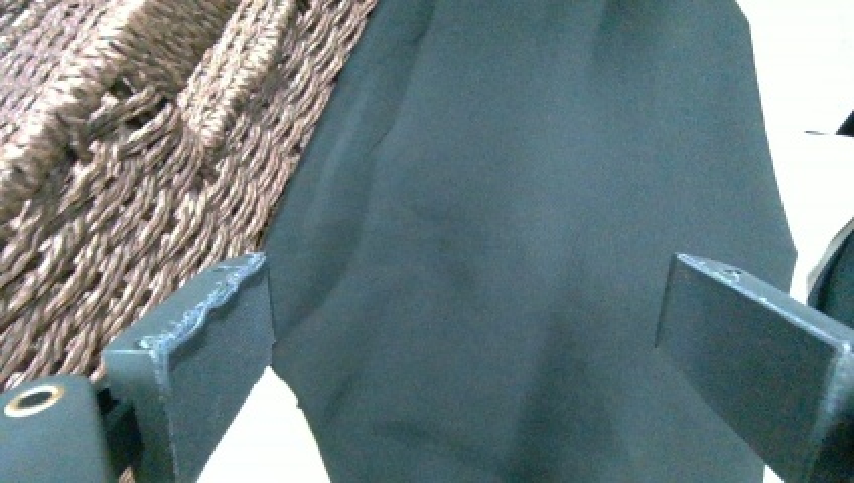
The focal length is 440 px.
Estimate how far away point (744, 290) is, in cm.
7.3
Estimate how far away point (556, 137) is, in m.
0.195
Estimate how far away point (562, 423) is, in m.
0.156
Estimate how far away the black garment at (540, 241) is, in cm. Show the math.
Actual size: about 22.3 cm
Edge pixels: (268, 241), (790, 241)
Size in the image = 790 - 268 = 522 px
Depth = focal length * actual size / size in the image = 440 * 22.3 / 522 = 18.8 cm
